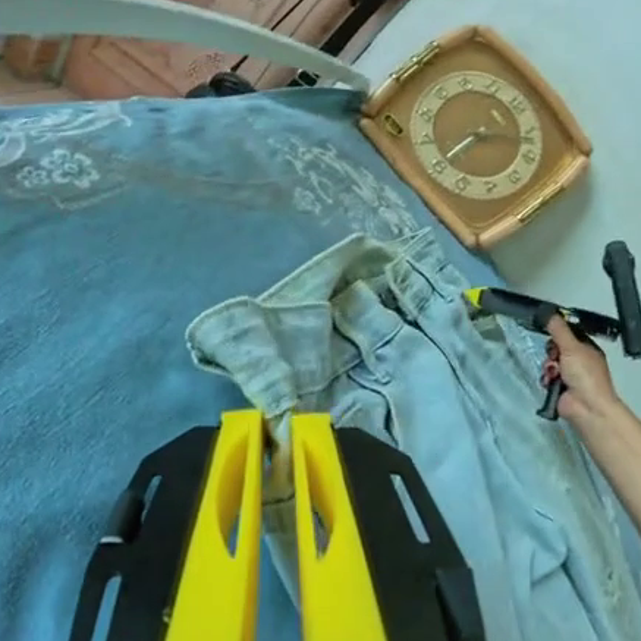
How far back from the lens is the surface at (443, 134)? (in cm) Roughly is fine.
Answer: 95 cm.
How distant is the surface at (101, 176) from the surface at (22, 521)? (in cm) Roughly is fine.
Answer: 27 cm.
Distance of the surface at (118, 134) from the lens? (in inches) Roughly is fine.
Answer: 14 in.
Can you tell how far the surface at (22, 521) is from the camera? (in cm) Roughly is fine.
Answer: 13 cm.
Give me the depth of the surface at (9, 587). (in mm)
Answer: 116 mm.
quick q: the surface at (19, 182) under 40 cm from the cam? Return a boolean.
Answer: True
